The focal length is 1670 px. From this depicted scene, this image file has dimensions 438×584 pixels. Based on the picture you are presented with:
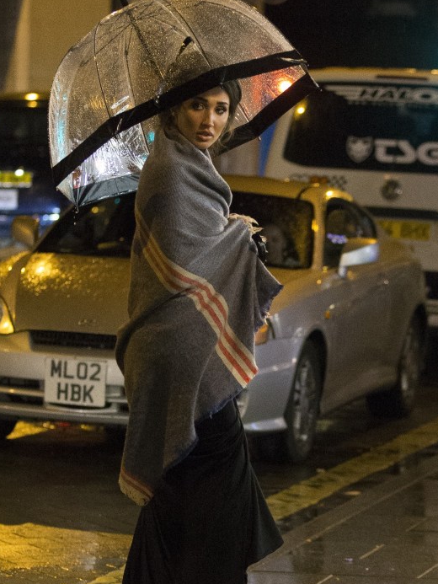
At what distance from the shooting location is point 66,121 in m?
5.26

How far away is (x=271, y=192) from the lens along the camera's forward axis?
9583mm

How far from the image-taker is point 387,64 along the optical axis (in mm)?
36764

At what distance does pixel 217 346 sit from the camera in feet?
16.1

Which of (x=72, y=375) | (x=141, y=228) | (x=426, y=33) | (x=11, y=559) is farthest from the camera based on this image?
(x=426, y=33)

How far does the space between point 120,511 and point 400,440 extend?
269cm

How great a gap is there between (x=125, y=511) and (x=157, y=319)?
2.94 m

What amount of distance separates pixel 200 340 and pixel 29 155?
14381mm

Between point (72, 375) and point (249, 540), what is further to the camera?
point (72, 375)

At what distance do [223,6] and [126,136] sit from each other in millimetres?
505

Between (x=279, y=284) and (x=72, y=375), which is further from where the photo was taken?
(x=72, y=375)

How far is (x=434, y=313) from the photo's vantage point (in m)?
12.4

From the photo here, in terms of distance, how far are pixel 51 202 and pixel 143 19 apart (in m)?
13.7

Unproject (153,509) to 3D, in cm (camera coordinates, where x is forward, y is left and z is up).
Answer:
(497, 19, -65)

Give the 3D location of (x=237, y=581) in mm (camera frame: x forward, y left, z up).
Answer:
(4954, -54, -858)

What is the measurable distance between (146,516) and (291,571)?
1.52 m

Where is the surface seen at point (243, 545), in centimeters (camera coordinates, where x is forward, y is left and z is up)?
(498, -7, -76)

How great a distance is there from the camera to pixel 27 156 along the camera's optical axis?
18942 millimetres

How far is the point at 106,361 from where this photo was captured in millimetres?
8137

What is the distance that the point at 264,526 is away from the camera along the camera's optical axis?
5029mm

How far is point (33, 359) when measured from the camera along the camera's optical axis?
8.31m

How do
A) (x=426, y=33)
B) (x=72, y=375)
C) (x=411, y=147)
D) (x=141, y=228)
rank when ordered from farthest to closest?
(x=426, y=33) > (x=411, y=147) > (x=72, y=375) > (x=141, y=228)
